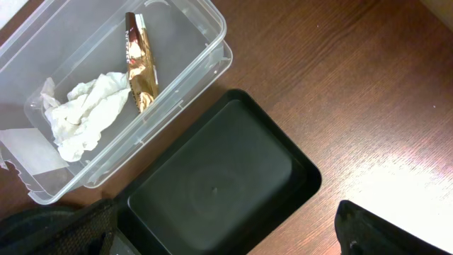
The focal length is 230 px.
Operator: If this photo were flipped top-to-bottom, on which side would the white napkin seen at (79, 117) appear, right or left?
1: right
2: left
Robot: 2: left
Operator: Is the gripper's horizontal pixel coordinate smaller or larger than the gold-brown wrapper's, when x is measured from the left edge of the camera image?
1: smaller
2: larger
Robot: 2: larger
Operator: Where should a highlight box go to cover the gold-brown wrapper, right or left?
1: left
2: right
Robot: 1: left
